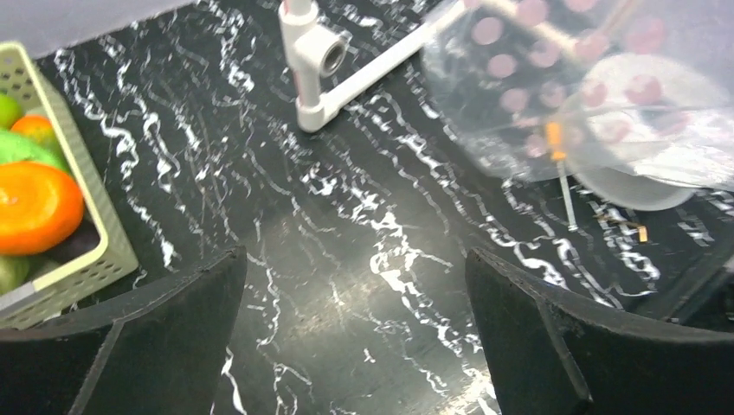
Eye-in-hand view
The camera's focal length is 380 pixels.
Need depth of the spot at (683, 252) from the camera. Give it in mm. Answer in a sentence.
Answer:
The spot at (683, 252) has a depth from the camera of 447 millimetres.
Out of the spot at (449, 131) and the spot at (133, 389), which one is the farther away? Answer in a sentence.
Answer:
Between the spot at (449, 131) and the spot at (133, 389), the object deeper in the scene is the spot at (449, 131).
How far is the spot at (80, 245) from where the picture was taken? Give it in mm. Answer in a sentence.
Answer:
The z-distance from the camera to the spot at (80, 245) is 349 millimetres.
